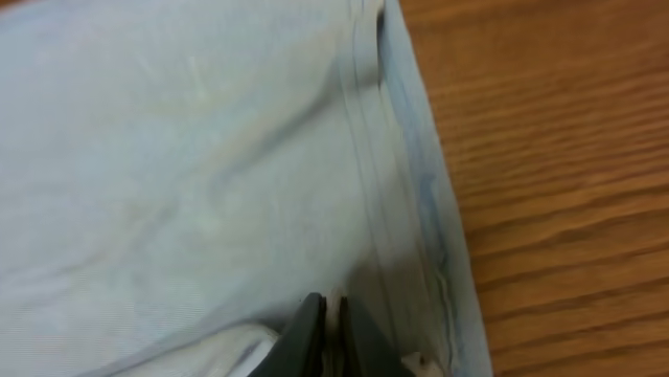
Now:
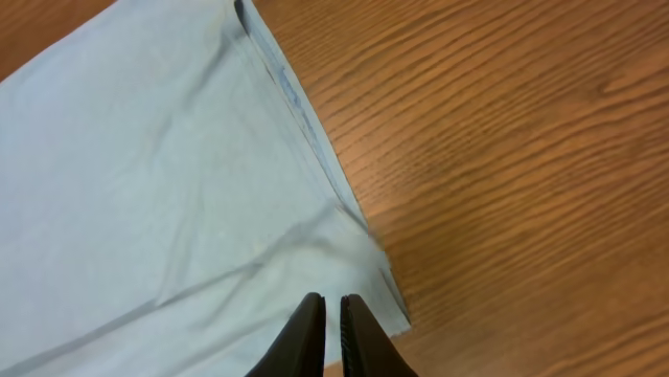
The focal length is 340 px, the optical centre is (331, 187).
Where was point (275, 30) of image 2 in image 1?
[435, 92]
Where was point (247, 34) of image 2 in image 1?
[378, 82]
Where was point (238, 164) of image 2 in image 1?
hidden
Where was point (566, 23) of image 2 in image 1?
out of view
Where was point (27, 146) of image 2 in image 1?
out of view
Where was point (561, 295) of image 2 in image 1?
out of view
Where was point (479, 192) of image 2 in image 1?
out of view
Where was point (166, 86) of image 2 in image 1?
[193, 133]
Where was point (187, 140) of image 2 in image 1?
[197, 254]
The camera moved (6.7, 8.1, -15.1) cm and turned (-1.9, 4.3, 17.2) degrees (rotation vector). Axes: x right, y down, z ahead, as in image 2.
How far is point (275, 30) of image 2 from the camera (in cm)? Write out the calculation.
Match in image 1: (435, 92)
Lens distortion: small
With the camera's turn undone = (435, 92) rotated by (1.9, -4.3, -17.2) degrees = (375, 59)
Parallax in x = 375 - 275 = 100 px
Pixels from centre = 375 - 331 = 44 px
Depth = (focal length * move right - pixels from centre * move ahead) / parallax = (340 * 6.7 - 44 * (-15.1)) / 100 = (2278 - (-664.4)) / 100 = 2942.4 / 100 = 29.4 cm
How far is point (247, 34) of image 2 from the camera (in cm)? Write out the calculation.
Match in image 1: (378, 82)
Lens distortion: small
With the camera's turn undone = (378, 82) rotated by (1.9, -4.3, -17.2) degrees = (318, 65)
Parallax in x = 318 - 247 = 71 px
Pixels from centre = 318 - 331 = -13 px
Depth = (focal length * move right - pixels from centre * move ahead) / parallax = (340 * 6.7 - (-13) * (-15.1)) / 71 = (2278 - 196.3) / 71 = 2081.7 / 71 = 29.3 cm
